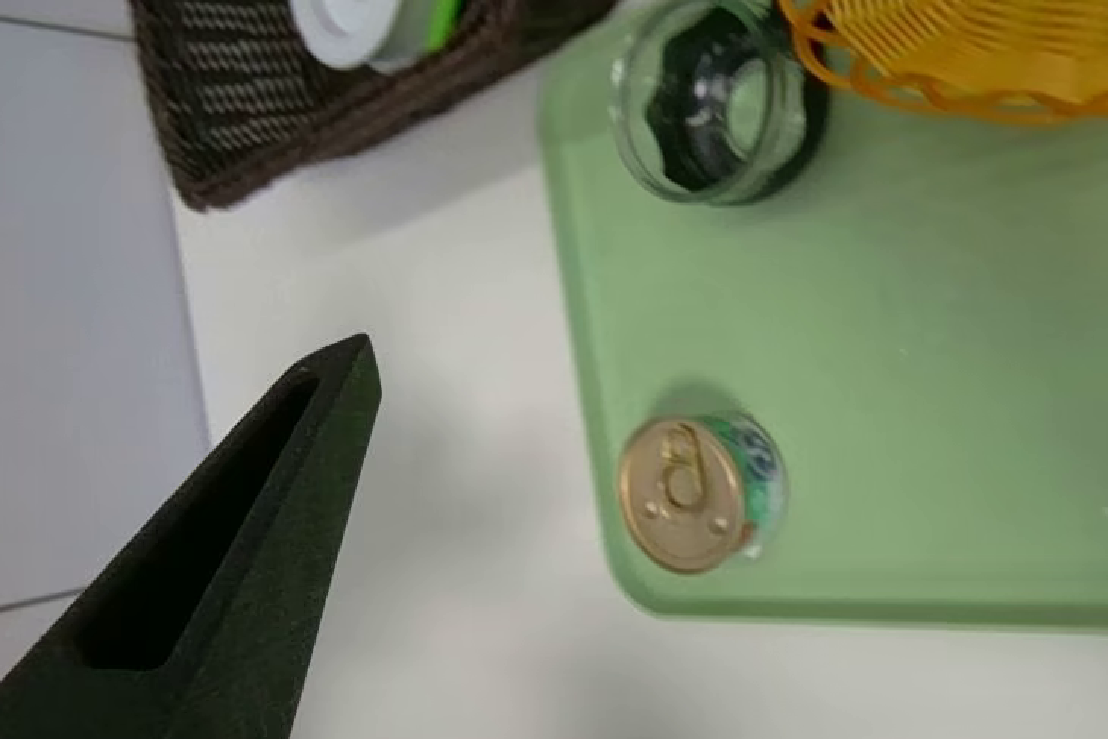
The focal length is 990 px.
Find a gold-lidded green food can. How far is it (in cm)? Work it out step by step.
Location: (698, 472)
Endpoints: (618, 499), (784, 488)
Span in pixels = √((784 - 618)² + (499 - 488)²) = 166 px
Real span ≈ 7.2 cm
Depth = focal length · real span / span in pixels = 990 · 7.2 / 166 = 42.9 cm
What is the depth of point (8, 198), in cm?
67.8
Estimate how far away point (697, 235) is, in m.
0.427
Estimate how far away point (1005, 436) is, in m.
0.348
